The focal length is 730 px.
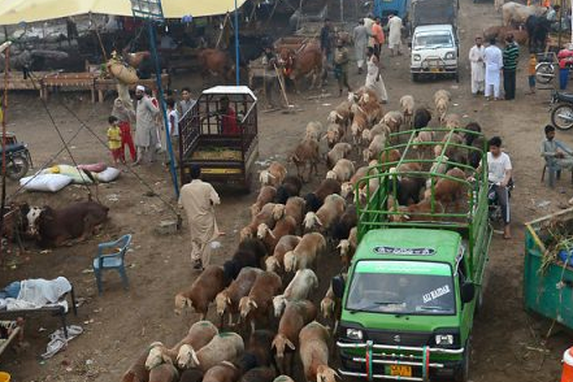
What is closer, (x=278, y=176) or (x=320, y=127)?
(x=278, y=176)

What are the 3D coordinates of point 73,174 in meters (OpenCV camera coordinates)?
(-5.09, -0.37, 17.35)

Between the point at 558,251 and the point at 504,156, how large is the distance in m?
4.02

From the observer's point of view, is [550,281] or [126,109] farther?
[126,109]

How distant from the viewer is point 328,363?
9503 mm

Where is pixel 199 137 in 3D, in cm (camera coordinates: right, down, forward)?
(-202, -122, 1694)

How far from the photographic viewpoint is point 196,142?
55.2ft

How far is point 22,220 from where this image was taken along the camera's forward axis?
569 inches

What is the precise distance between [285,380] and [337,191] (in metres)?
7.01

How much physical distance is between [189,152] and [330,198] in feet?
13.6

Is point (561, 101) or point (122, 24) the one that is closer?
point (561, 101)

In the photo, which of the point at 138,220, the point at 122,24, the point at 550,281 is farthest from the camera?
the point at 122,24

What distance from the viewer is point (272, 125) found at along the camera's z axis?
21.9 m

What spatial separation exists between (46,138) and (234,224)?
9778 mm

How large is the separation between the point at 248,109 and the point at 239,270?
259 inches

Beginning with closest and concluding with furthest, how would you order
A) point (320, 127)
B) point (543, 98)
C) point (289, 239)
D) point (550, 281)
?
1. point (550, 281)
2. point (289, 239)
3. point (320, 127)
4. point (543, 98)

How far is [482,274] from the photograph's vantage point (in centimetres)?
1082

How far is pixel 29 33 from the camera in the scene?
37.5 metres

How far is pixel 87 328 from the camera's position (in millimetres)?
11308

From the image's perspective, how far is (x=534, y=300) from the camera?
1017cm

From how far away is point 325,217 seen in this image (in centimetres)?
1351

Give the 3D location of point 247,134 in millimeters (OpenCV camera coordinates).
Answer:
(-906, -1269, 16850)

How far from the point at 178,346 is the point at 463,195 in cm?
639
